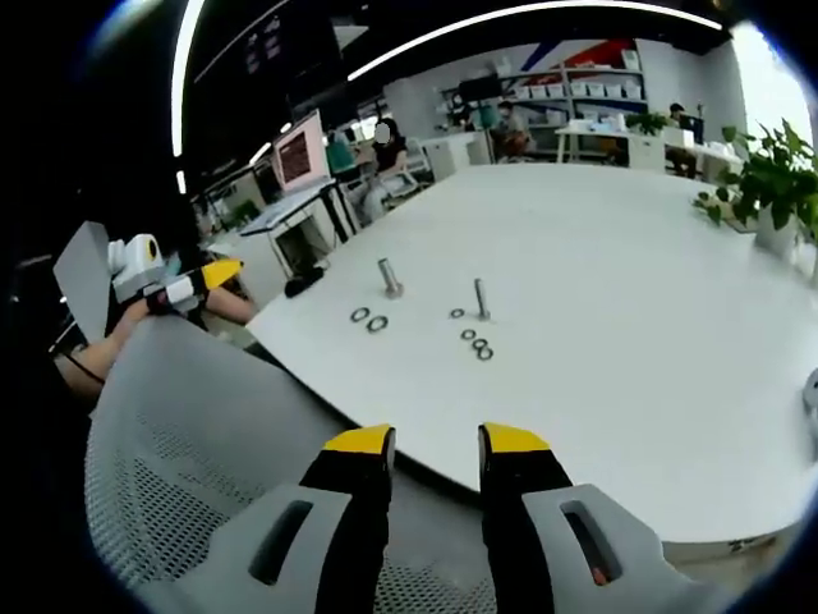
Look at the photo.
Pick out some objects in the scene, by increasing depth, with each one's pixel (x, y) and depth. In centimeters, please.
metal bolt: [483, 314]; 35.1 cm
metal washer: [377, 324]; 41.3 cm
metal bolt: [394, 289]; 45.2 cm
computer monitor: [299, 160]; 78.0 cm
white desk: [447, 155]; 320.6 cm

